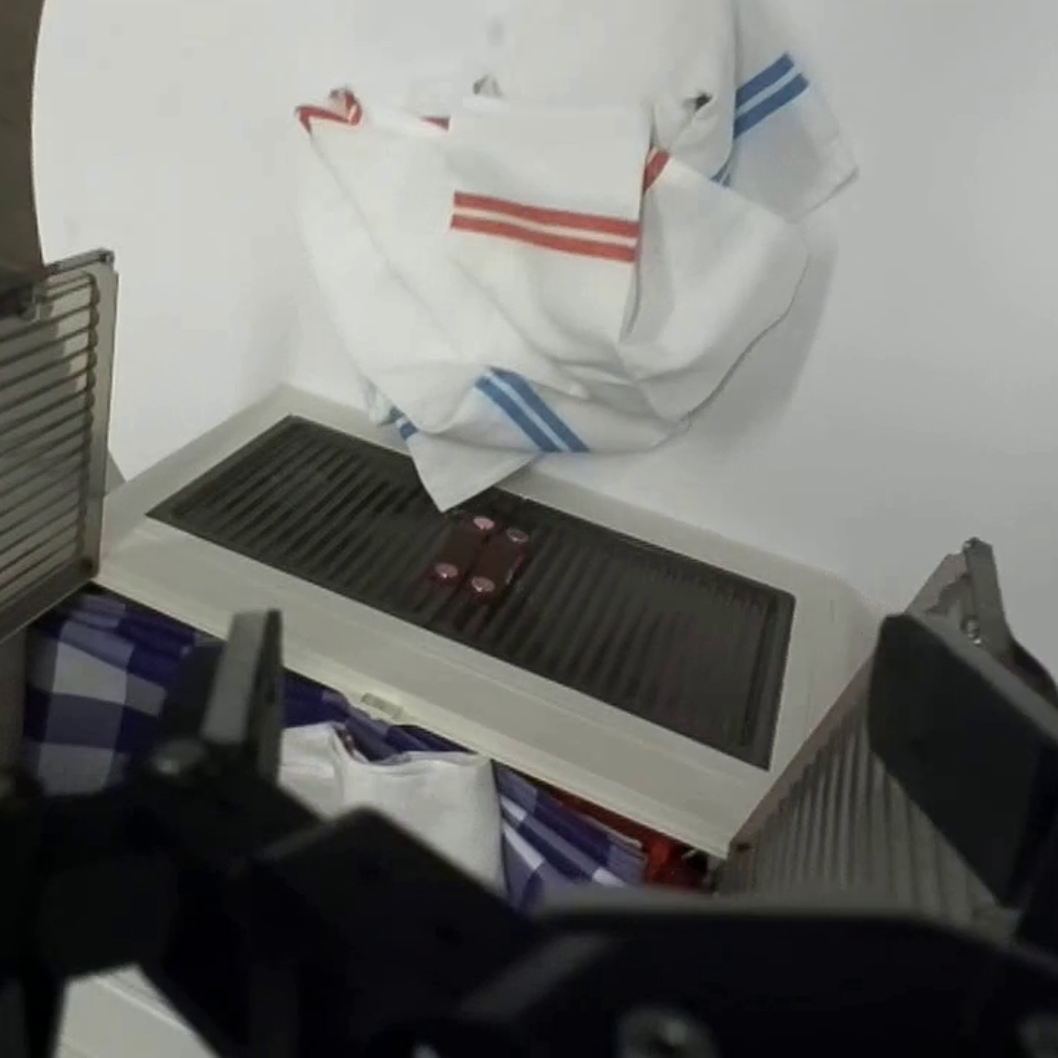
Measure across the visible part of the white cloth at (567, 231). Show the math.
Actual span ≈ 33.5 cm
Edge pixels: (344, 343), (822, 106)
Span in the image = sqrt((822 - 344)^2 + (343 - 106)^2) = 534 px
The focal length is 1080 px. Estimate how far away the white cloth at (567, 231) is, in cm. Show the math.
Distance = focal length * actual span / span in the image = 1080 * 33.5 / 534 = 67.8 cm
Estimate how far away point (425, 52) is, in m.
0.741
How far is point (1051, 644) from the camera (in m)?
0.737
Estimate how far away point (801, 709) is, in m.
0.600
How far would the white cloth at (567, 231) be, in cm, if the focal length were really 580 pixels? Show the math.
Distance = focal length * actual span / span in the image = 580 * 33.5 / 534 = 36.4 cm
